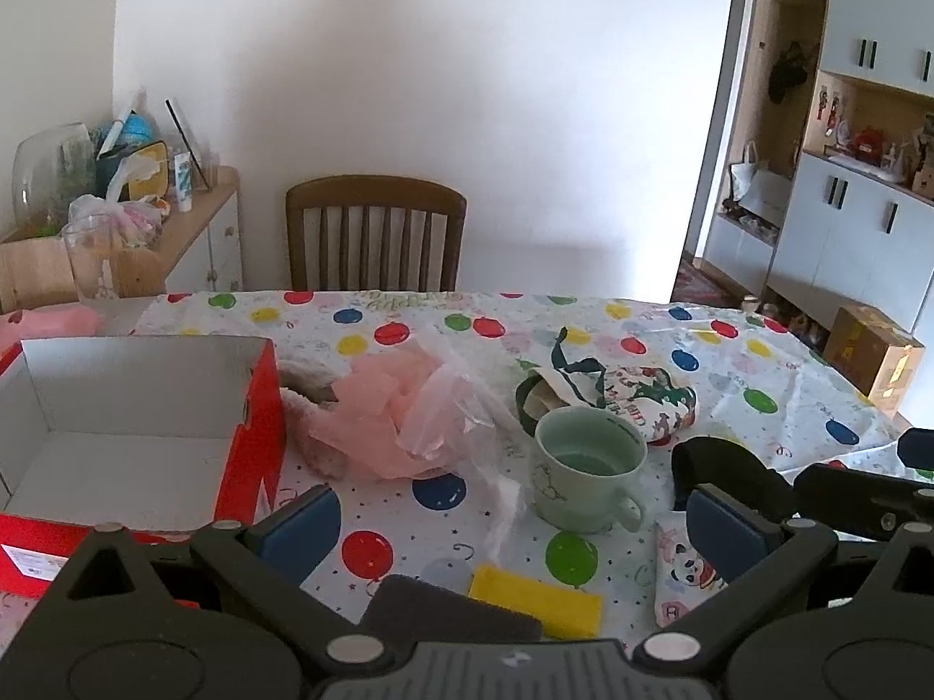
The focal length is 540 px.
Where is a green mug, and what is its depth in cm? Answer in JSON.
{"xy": [590, 454], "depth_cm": 43.9}
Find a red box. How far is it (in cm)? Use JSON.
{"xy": [157, 435], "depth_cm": 42.0}
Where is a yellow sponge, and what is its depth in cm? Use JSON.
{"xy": [570, 613], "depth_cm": 32.9}
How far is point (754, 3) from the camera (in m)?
2.400
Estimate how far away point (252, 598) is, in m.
0.066
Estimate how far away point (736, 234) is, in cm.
287.5
